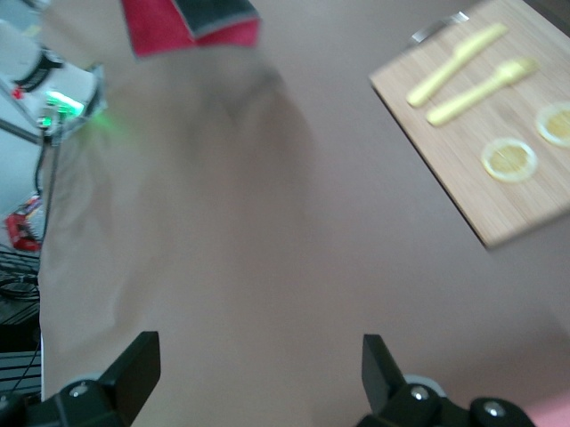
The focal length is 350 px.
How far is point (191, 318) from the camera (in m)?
0.609
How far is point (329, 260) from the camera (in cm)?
53.4
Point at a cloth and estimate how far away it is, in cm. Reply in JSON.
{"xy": [169, 26], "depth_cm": 52.4}
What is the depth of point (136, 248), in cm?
71.5
